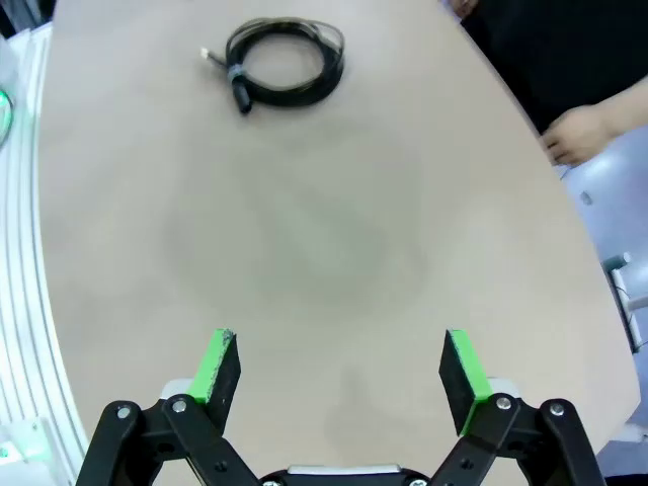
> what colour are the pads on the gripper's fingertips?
they're bright green on their inner faces.
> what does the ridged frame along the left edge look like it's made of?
probably metal, maybe aluminium
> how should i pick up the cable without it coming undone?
grip it where the loops are bundled together and lift gently so it stays coiled.
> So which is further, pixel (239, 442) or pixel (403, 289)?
Looks like pixel (403, 289).
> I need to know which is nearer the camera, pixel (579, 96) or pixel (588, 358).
That's pixel (588, 358).
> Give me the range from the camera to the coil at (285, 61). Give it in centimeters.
About 38.7 cm.
